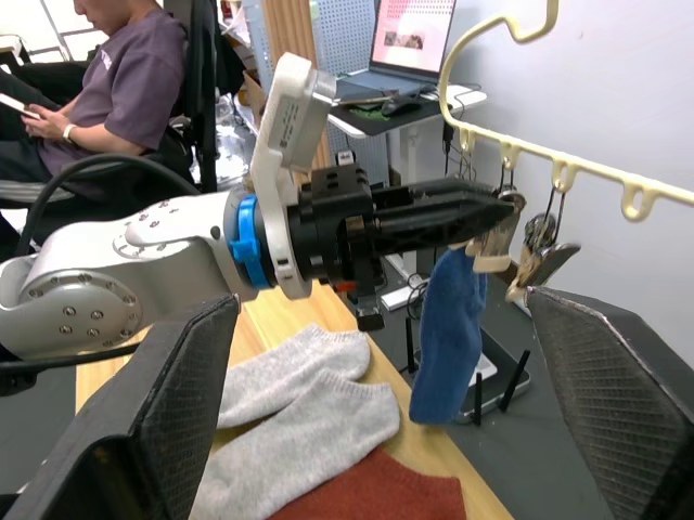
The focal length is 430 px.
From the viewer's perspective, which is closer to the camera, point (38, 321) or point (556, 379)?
point (556, 379)

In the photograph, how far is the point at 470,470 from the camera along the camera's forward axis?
338mm

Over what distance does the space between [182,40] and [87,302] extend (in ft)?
3.592

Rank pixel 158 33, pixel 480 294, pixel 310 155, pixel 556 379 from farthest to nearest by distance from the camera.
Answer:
pixel 158 33, pixel 480 294, pixel 310 155, pixel 556 379

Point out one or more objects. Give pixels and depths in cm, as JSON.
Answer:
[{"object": "seated person", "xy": [110, 65], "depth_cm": 105.8}, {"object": "laptop", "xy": [413, 38], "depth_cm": 129.9}]

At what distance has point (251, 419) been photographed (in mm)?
376

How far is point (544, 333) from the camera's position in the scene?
0.099 meters

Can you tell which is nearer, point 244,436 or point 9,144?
point 244,436

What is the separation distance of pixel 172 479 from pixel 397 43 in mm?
1492

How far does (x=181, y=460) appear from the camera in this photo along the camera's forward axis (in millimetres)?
71

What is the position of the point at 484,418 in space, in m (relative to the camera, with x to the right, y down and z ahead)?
(0.341, 0.404, 1.046)

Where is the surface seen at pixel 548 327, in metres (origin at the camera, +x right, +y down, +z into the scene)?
(0.047, 0.017, 0.098)

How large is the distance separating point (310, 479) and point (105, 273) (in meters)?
0.228

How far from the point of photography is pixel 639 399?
0.067 m

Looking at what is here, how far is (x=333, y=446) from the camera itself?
0.351 meters

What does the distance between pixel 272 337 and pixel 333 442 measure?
149 mm

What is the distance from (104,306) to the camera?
21.1 centimetres

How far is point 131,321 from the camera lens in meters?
0.221
